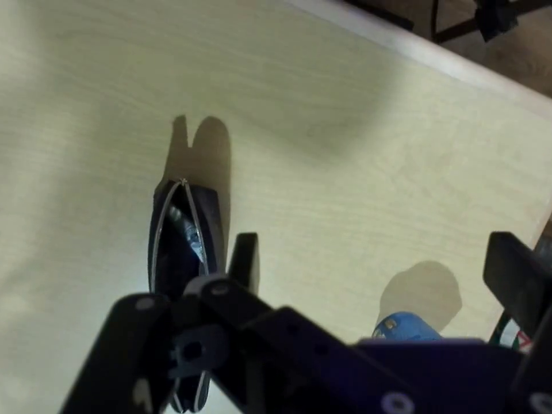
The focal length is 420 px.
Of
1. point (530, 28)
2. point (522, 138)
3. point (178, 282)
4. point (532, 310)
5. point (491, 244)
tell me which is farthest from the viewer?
point (530, 28)

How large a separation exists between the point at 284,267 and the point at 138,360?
1.254ft

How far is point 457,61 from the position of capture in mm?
445

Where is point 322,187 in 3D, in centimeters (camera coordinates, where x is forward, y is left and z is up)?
(45.4, -5.1, 2.1)

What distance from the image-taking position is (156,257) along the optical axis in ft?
1.222

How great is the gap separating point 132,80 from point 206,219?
0.503ft

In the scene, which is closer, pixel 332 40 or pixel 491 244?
pixel 491 244

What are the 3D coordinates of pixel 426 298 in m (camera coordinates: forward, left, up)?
(0.504, -0.183, -0.111)

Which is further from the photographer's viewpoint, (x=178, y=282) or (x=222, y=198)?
(x=222, y=198)

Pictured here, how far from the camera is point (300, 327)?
0.302 ft

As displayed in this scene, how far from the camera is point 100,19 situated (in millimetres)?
395

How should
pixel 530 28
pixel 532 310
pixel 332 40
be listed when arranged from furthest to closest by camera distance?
pixel 530 28 > pixel 332 40 > pixel 532 310

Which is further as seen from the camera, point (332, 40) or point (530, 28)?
point (530, 28)

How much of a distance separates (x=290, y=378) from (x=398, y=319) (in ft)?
1.472

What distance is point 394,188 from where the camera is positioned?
1.529 feet

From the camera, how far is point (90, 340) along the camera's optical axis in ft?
1.494

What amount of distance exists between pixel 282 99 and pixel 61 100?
0.686ft

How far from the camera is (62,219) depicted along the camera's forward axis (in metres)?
0.427

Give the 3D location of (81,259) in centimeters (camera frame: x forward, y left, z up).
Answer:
(43.7, 19.7, -5.3)

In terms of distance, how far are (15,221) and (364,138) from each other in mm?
360

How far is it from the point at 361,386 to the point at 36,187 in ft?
1.401

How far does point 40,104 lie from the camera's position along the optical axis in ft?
1.325

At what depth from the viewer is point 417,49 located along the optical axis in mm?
436
